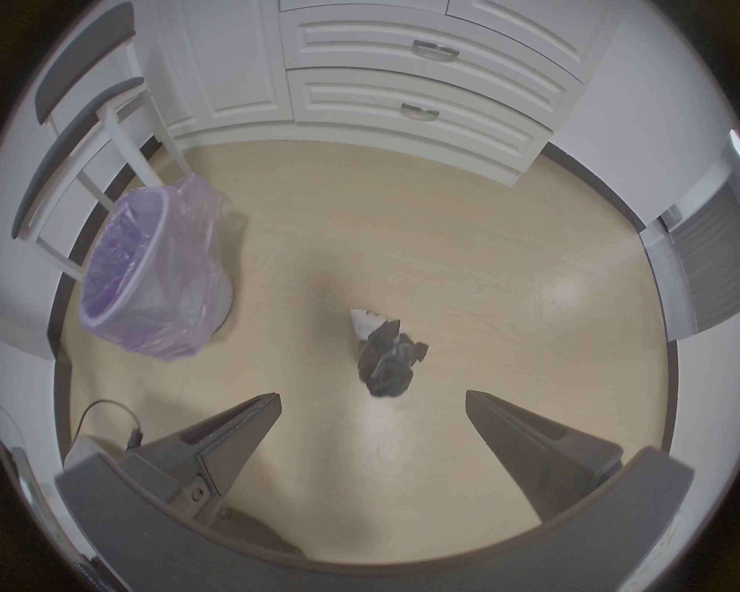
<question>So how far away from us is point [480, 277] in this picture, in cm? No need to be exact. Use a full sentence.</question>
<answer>Point [480, 277] lies at roughly 45 cm from the camera.</answer>
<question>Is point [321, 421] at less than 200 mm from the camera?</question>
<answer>Nope.</answer>
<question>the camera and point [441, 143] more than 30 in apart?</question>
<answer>Nope.</answer>
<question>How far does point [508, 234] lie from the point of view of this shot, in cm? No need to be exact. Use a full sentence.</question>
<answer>The distance between the lens and point [508, 234] is 51 cm.</answer>
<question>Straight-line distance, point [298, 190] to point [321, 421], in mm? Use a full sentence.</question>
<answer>distance from point [298, 190] to point [321, 421] is roughly 563 mm</answer>
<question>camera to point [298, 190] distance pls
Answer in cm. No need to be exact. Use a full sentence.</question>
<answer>Point [298, 190] lies at roughly 50 cm from the camera.</answer>
